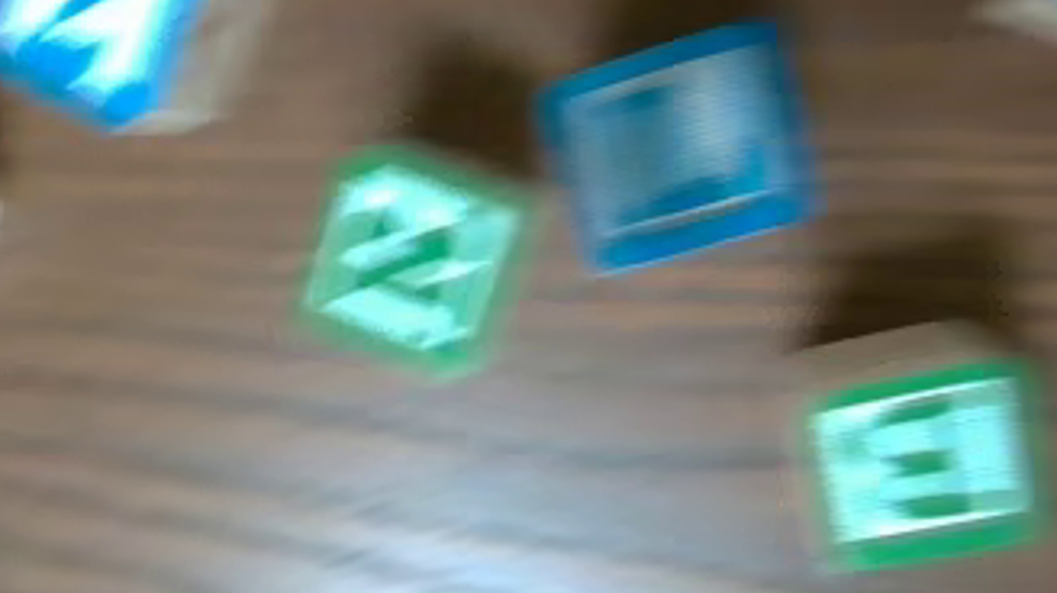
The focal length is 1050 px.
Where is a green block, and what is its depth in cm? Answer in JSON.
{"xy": [426, 223], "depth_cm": 16.4}
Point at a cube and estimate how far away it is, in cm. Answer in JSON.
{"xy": [671, 127], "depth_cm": 15.3}
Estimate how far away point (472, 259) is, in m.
0.164
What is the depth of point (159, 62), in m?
0.164
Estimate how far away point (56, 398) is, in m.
0.218
